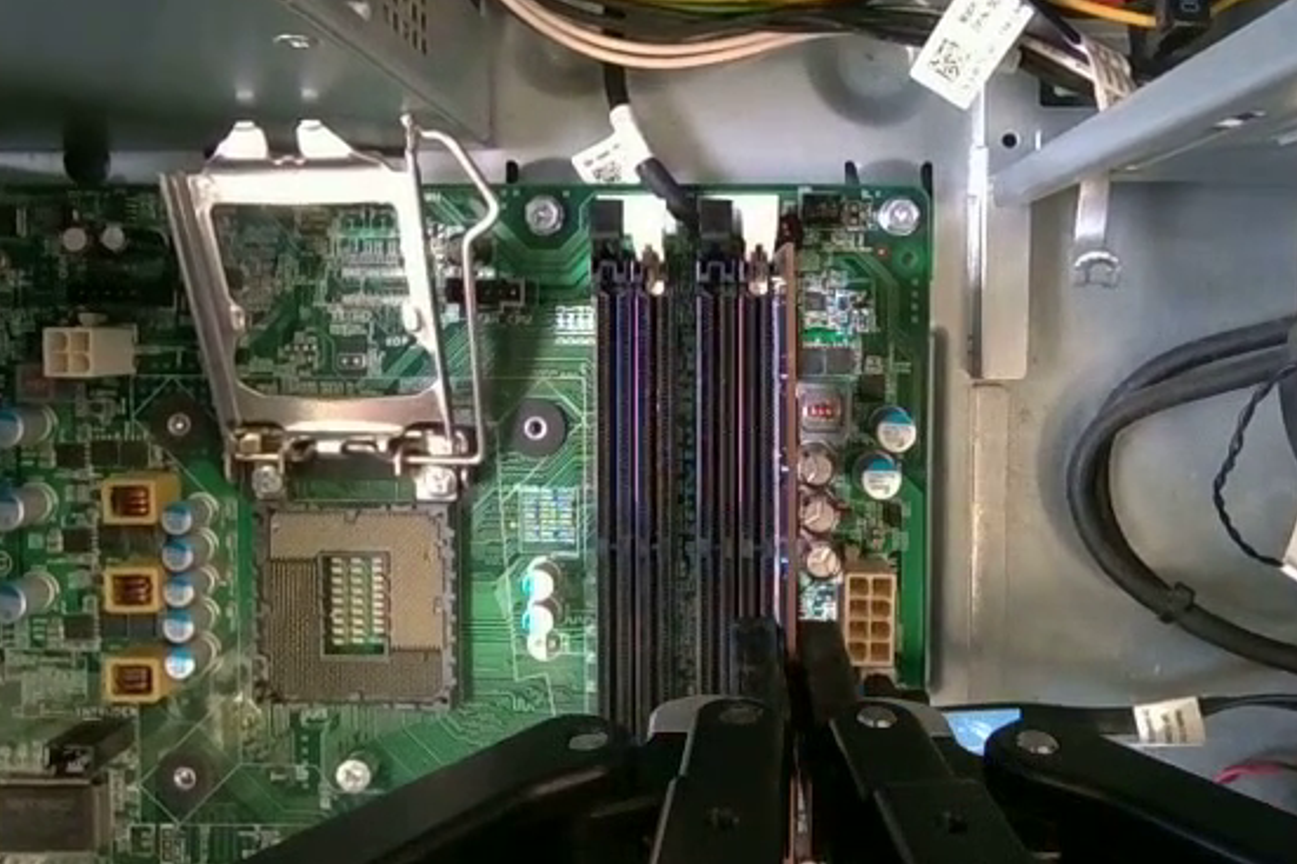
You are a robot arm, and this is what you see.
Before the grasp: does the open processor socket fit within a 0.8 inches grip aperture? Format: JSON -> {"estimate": false}
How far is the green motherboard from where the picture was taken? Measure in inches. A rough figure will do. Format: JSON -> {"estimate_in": 8}
